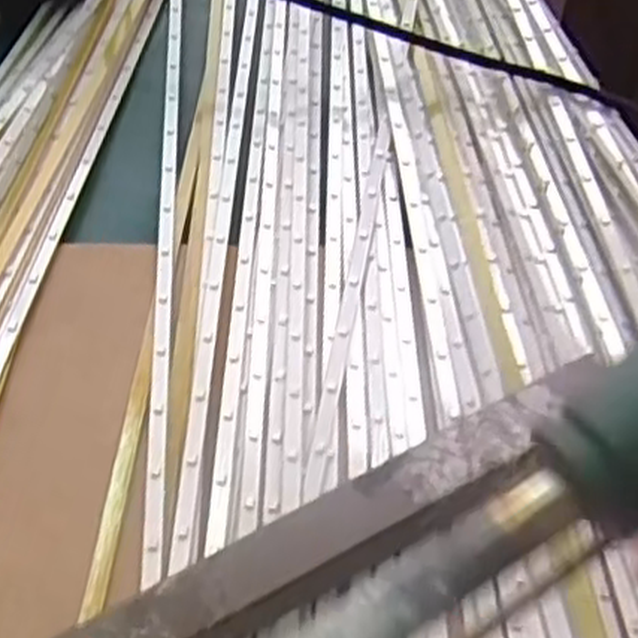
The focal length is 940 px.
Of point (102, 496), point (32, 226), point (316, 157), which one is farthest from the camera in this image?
point (316, 157)

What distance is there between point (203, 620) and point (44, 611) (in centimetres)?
5.2

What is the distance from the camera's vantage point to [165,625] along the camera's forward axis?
9.93 inches

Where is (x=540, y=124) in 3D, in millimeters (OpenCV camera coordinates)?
(94, -84, 422)

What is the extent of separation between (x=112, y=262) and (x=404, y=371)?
0.122 meters

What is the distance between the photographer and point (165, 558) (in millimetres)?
285

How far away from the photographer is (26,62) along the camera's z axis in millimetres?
445

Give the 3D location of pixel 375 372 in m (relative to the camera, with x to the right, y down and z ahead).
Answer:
(0.019, 0.019, 0.339)

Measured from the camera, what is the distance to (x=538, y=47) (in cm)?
45.2

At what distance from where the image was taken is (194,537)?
11.34 inches

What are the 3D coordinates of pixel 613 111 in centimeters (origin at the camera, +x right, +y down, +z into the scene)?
(12.7, -9.1, 43.0)

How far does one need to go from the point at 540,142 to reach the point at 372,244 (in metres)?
0.094

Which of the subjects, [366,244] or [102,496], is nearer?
[102,496]

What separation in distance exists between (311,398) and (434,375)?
4.4 centimetres

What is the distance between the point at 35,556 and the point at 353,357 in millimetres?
129

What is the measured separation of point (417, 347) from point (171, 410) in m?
0.092

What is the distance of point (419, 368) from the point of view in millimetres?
339

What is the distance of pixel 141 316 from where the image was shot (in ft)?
1.150

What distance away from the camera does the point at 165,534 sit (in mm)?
289

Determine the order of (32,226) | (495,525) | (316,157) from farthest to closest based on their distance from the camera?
1. (316,157)
2. (32,226)
3. (495,525)

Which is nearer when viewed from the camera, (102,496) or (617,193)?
(102,496)

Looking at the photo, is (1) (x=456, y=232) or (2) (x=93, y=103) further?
(2) (x=93, y=103)

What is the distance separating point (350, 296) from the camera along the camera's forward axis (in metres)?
0.360
